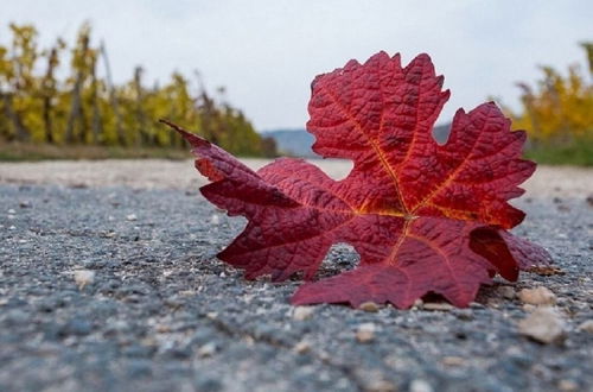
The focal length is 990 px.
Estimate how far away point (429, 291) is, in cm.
34.3
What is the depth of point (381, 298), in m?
0.336
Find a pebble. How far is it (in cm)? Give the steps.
Location: (543, 326)
Endpoints: (520, 322), (563, 329)
Size in pixels = √((563 − 520)² + (329 − 322)²) = 44 px
Actual size ≈ 1.4 cm
Depth = focal length × actual size ÷ size in pixels = 990 × 1.4 ÷ 44 = 31.5 cm
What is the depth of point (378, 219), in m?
0.380
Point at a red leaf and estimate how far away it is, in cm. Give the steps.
Location: (381, 191)
Endpoints: (206, 195), (520, 191)
Size in pixels = √((520 − 206)² + (195 − 191)²) = 314 px
Actual size ≈ 11.8 cm
Depth = focal length × actual size ÷ size in pixels = 990 × 11.8 ÷ 314 = 37.2 cm
